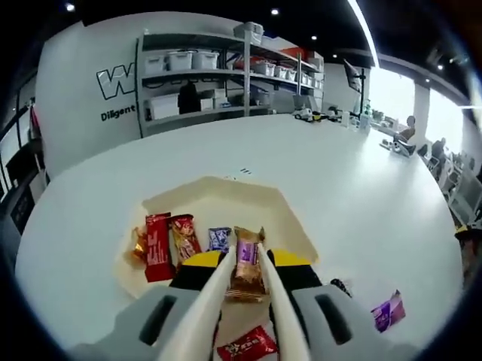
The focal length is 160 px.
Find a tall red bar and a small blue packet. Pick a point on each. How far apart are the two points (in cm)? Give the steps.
Tall red bar: at (157, 247), depth ≈ 13.5 cm
Small blue packet: at (219, 238), depth ≈ 15.8 cm
Difference across the image ≈ 6.3 cm
Depth difference = 15.8 − 13.5 = 2.3 cm
Total distance = √(difference across the image² + depth difference²) = √(6.3² + 2.3²) = 6.7 cm
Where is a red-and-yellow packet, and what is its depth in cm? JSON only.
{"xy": [184, 236], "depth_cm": 15.3}
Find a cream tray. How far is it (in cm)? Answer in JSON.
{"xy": [226, 192], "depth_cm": 22.5}
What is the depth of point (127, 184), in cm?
27.8
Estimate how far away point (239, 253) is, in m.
0.136
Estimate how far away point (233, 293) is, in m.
0.107
